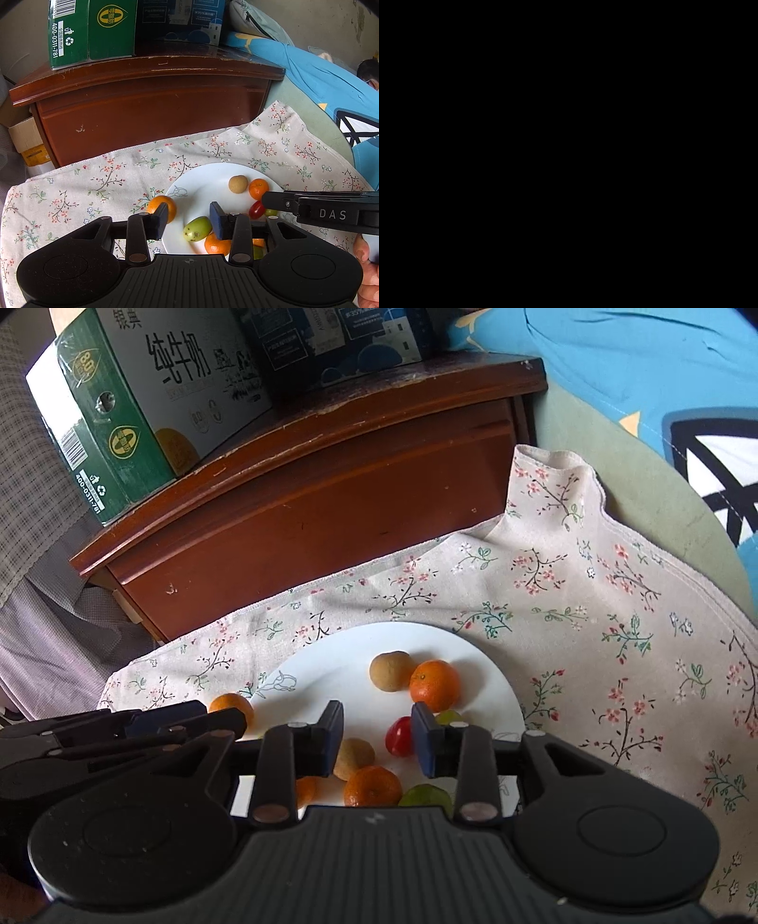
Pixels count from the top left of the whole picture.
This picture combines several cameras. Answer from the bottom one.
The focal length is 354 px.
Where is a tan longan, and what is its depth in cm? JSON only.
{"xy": [391, 671], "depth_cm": 23.1}
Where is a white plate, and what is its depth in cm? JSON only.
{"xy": [331, 668], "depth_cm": 27.0}
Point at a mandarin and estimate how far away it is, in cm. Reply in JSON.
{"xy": [434, 689], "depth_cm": 20.7}
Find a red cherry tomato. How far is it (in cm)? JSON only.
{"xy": [399, 736], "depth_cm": 20.0}
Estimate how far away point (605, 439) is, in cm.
17.1
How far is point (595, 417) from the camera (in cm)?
17.1
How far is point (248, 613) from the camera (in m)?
0.354
